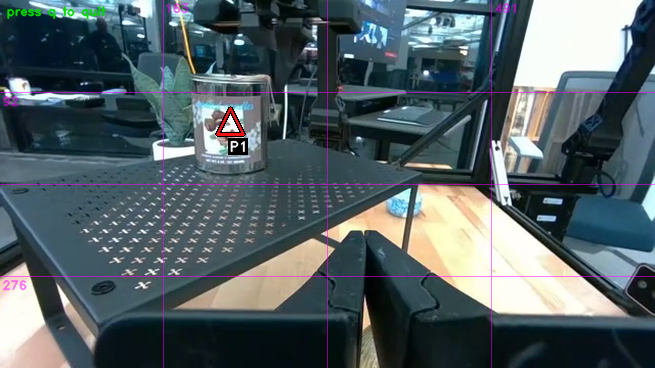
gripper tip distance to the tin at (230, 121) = 254 millimeters
